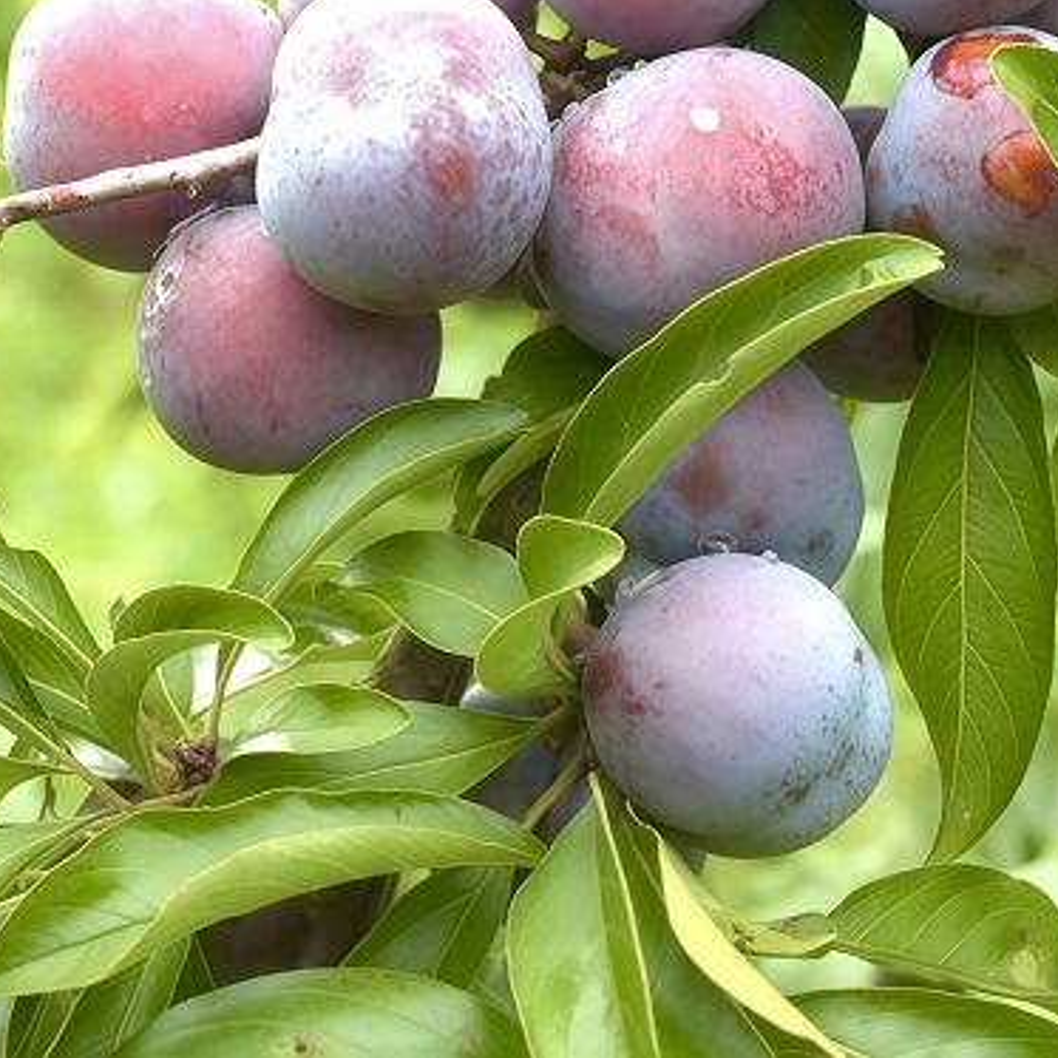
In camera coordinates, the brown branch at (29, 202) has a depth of 22.3 inches.
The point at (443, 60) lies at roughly 21.9 inches from the camera.
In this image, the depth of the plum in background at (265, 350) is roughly 22.8 inches.
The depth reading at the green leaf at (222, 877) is 20.4 inches.
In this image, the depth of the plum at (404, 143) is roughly 21.6 inches.
